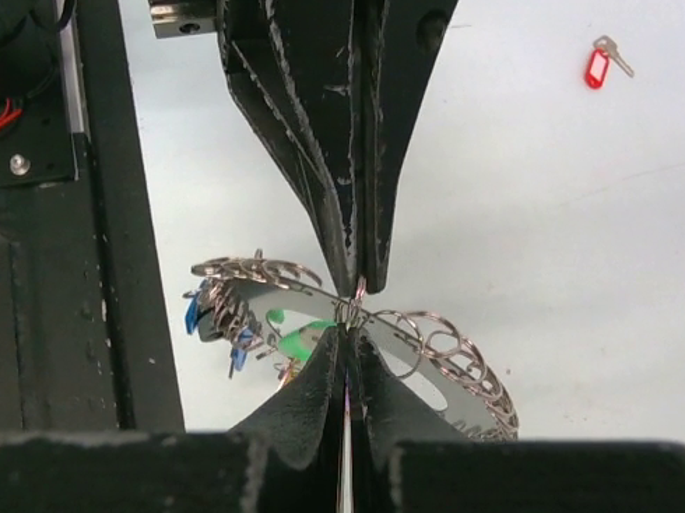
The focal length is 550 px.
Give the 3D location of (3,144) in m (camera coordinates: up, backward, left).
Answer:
(0.085, -0.420, 0.259)

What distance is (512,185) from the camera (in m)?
0.487

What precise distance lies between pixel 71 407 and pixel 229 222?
0.174 metres

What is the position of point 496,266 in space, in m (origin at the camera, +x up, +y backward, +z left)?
(-0.008, -0.457, -0.130)

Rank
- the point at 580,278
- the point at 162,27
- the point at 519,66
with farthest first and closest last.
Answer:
the point at 519,66, the point at 580,278, the point at 162,27

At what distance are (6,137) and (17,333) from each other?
0.154 metres

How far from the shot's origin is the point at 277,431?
78 millimetres

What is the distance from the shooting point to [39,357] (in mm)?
378

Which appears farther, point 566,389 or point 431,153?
point 431,153

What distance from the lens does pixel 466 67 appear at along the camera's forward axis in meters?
0.522

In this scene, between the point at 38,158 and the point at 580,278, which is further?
the point at 580,278

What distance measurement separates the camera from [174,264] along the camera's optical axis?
1.373 ft

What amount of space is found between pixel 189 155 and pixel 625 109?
1.368 ft

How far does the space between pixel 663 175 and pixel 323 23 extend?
0.504m

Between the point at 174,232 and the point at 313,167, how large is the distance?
0.301m

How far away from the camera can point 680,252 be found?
1.608 ft

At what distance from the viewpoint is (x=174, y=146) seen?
0.450 meters

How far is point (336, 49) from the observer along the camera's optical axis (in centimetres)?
12.3

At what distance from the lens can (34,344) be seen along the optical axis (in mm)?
380

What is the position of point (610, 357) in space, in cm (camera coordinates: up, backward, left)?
(-8.4, -44.6, -22.3)

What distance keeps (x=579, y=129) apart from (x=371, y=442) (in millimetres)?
518

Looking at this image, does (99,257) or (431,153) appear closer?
(99,257)

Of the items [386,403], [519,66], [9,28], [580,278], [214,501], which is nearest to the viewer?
[214,501]
